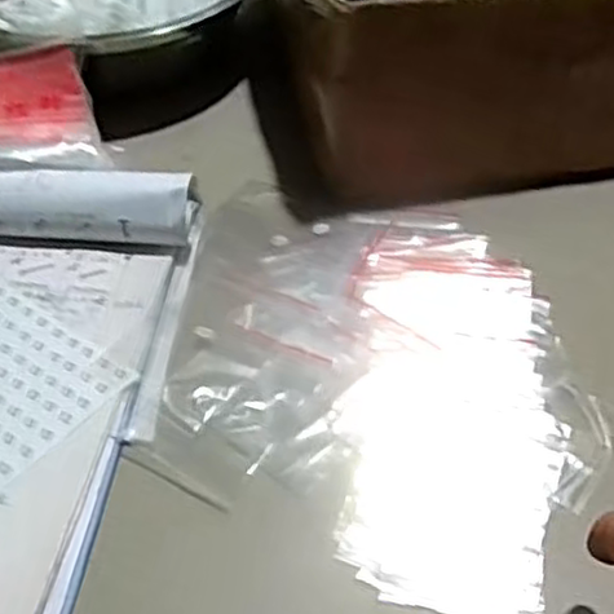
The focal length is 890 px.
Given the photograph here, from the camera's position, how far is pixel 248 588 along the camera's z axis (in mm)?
365

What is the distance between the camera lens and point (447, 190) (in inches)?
22.93

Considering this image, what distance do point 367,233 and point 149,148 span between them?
0.168 m

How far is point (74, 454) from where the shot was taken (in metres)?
0.409

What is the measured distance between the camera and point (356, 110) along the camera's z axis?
1.720ft

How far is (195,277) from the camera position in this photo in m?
0.504

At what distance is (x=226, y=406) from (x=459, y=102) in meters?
0.240

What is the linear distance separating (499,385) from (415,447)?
6.1 centimetres

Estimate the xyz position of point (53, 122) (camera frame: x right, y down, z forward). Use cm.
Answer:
(-15.8, -11.6, 56.7)

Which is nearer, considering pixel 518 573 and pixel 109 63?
pixel 518 573

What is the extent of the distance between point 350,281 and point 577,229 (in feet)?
0.504

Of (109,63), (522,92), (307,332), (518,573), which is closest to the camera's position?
(518,573)

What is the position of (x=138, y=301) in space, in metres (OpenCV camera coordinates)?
(-0.089, -0.003, 0.478)

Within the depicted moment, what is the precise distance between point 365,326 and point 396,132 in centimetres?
13.9

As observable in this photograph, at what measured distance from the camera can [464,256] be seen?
522 mm

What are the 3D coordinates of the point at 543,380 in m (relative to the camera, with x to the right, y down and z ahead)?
(0.122, 0.038, 0.453)

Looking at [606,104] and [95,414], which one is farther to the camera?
[606,104]

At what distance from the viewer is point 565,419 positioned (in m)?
0.433

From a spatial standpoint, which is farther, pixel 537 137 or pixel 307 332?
pixel 537 137

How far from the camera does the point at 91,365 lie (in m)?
0.447

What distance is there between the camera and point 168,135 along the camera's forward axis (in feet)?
2.034

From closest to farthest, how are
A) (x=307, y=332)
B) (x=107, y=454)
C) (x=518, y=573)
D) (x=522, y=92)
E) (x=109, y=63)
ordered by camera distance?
(x=518, y=573), (x=107, y=454), (x=307, y=332), (x=522, y=92), (x=109, y=63)

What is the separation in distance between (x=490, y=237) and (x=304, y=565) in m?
0.254
